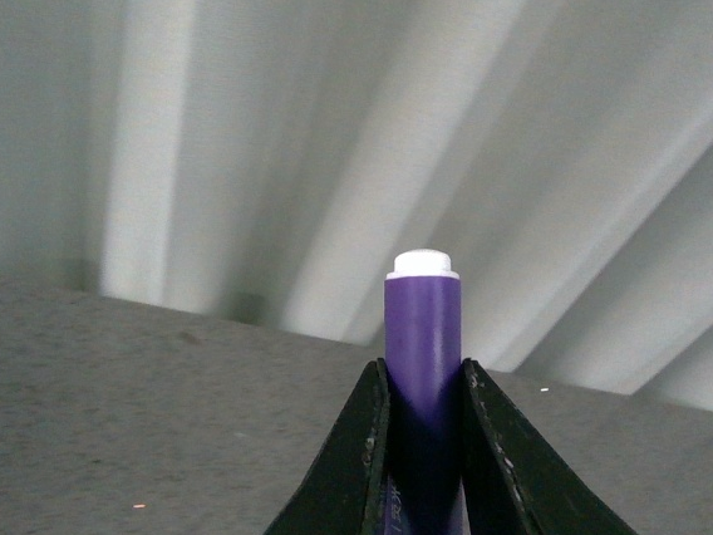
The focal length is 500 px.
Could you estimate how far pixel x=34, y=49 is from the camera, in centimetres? 30.5 centimetres from the camera.
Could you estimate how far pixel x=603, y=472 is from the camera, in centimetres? 43.1 centimetres from the camera.
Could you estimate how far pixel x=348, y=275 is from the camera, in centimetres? 38.3 centimetres from the camera.
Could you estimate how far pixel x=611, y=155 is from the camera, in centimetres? 34.7 centimetres from the camera.
